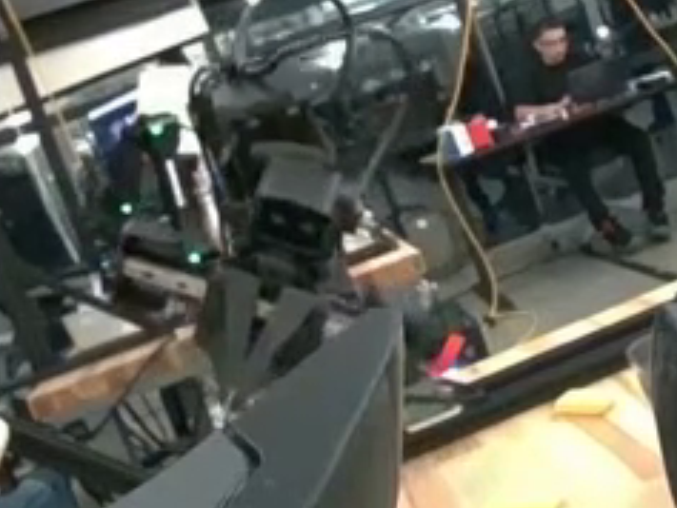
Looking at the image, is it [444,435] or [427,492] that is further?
[444,435]

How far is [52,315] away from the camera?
195.9 centimetres

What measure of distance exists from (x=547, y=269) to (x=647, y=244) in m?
0.491

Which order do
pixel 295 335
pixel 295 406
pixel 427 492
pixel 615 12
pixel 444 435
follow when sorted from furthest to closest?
pixel 615 12, pixel 444 435, pixel 427 492, pixel 295 335, pixel 295 406

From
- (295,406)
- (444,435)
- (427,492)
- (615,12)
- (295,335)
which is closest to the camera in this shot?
(295,406)

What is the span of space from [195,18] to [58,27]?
25.29 inches

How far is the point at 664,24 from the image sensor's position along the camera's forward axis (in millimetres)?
4506

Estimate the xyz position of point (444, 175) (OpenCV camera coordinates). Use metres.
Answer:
(0.523, -0.386, 4.483)

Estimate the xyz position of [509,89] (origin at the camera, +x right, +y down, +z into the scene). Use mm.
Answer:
(861, -822, 4532)

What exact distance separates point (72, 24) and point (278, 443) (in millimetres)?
4775

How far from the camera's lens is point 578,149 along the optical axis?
441.8 cm

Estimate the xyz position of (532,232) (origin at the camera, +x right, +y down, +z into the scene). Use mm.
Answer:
(987, -110, 4611)

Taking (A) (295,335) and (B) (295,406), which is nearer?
(B) (295,406)

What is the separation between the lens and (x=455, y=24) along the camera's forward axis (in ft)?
14.742

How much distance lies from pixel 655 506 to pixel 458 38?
4.151 m

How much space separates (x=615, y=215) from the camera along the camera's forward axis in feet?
14.424

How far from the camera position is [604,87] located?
4460 millimetres

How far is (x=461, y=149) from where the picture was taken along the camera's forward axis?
4262 mm

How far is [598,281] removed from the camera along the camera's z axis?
12.530ft

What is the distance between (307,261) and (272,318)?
43 mm

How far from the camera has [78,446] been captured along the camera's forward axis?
75.6 centimetres

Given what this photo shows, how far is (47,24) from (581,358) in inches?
166.52
